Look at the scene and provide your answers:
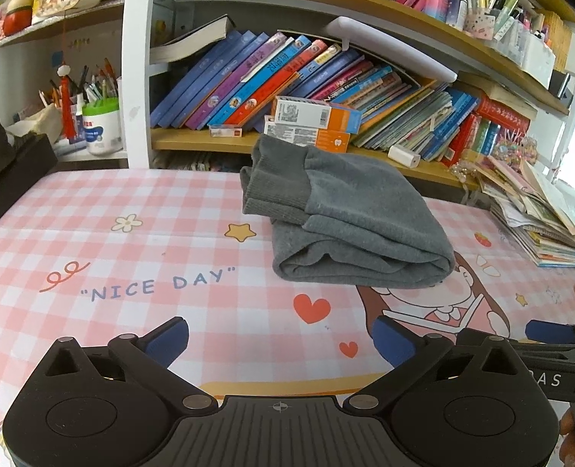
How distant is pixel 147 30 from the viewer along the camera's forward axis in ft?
0.948

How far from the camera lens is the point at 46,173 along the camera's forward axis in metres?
0.377

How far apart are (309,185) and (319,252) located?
0.061 metres

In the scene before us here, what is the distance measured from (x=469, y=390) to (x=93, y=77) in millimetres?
732

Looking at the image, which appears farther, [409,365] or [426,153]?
[426,153]

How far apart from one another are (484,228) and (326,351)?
42.2 cm

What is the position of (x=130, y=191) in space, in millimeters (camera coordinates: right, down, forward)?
(-220, -62, 356)

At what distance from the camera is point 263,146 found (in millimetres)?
262

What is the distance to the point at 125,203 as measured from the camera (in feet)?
1.086

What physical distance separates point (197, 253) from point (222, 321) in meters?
0.088

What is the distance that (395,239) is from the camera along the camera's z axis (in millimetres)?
244

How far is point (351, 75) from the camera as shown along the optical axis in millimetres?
430

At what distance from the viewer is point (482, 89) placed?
467mm

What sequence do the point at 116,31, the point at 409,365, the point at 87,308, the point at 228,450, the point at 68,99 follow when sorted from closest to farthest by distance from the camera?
the point at 228,450 < the point at 409,365 < the point at 87,308 < the point at 68,99 < the point at 116,31

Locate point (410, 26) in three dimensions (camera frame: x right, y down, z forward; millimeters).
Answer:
(220, -375, 373)

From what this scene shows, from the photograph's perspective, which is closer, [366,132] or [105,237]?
[105,237]

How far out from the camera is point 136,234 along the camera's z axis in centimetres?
28.7

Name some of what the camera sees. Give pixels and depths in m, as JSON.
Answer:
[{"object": "pink checked tablecloth", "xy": [129, 253], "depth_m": 0.261}, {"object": "grey garment", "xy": [342, 215], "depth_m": 0.231}, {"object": "pen pot", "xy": [102, 116], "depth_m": 0.398}, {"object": "bookshelf", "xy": [318, 82], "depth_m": 0.442}]
